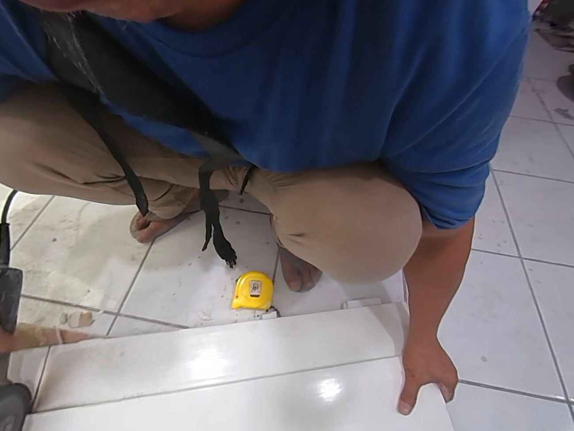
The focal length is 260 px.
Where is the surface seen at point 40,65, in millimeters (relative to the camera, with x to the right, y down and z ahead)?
(-202, -123, 214)

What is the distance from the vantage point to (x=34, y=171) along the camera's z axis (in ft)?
0.943

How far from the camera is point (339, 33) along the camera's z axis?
163 mm

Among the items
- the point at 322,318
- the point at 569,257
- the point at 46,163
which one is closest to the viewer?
the point at 46,163

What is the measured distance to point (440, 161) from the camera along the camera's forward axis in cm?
20.6

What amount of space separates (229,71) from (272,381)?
1.571ft

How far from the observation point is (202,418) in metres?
0.422

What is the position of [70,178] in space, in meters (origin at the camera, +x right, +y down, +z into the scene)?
(-0.257, -0.044, 0.308)

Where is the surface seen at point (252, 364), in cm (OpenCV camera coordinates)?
(-6.2, 26.8, 46.6)

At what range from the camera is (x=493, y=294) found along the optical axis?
0.575 meters

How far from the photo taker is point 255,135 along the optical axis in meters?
0.232

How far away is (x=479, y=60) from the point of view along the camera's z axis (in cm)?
15.4

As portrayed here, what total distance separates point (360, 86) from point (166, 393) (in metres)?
0.525

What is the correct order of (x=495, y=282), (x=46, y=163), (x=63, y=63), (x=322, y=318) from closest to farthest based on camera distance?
(x=63, y=63), (x=46, y=163), (x=322, y=318), (x=495, y=282)

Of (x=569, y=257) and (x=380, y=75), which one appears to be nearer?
(x=380, y=75)

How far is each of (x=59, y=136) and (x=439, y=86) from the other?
359mm

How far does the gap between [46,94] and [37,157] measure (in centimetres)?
6.6

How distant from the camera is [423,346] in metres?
0.451

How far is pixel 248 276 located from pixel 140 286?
238 mm

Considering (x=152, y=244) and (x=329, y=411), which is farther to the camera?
(x=152, y=244)

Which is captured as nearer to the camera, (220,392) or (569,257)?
(220,392)

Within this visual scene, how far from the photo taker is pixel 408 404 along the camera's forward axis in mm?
434

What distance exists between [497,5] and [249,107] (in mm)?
166
